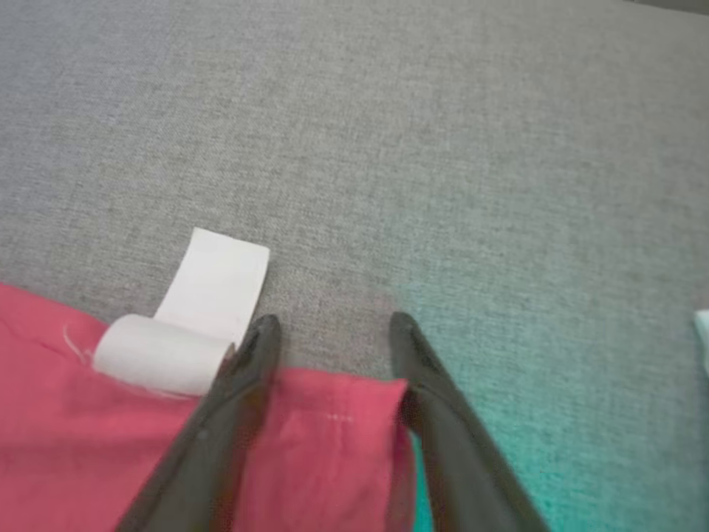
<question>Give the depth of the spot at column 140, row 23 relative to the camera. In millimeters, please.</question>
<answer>154</answer>
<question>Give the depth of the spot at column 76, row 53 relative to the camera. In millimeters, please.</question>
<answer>145</answer>
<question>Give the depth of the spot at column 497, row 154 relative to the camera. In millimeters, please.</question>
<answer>123</answer>
